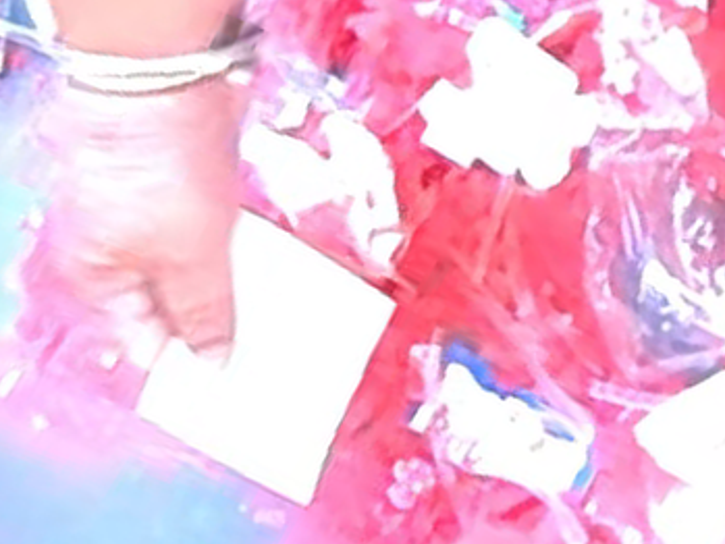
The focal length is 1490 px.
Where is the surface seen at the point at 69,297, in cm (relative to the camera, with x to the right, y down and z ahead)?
(-11.5, 0.9, 62.9)

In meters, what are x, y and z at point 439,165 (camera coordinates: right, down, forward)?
(0.031, -0.043, 0.600)

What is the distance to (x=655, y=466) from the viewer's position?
1.842 feet

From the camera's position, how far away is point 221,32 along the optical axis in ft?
1.475

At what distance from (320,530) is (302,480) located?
0.280 feet

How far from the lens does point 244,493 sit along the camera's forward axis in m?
0.611

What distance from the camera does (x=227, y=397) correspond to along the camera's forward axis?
0.511 meters

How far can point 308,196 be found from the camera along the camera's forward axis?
0.589 meters

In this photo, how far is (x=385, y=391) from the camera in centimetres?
60.2

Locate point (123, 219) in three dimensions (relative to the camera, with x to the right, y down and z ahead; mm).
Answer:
(-69, -16, 459)

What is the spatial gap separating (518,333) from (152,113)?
0.654 ft

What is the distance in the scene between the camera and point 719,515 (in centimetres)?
55.6

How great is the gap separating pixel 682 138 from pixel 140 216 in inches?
9.58

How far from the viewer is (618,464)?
0.569 metres

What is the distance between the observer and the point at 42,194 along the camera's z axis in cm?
63.7

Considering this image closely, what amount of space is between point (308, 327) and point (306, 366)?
1.3 cm

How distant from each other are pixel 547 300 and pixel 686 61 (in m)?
0.116
